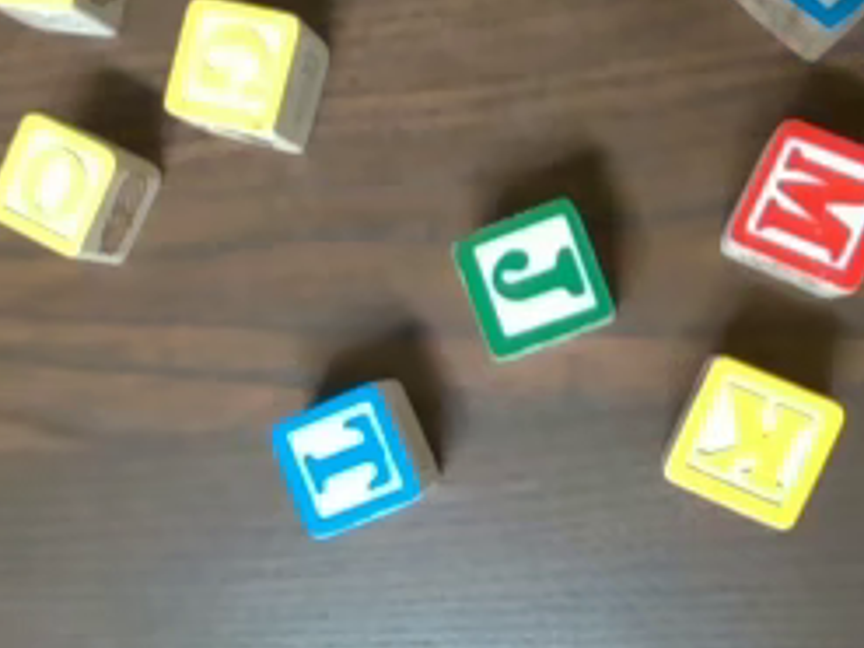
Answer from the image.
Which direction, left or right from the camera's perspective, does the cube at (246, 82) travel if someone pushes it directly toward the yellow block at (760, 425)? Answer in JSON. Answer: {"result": "right"}
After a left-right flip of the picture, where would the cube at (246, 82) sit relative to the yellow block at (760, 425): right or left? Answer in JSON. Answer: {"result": "right"}
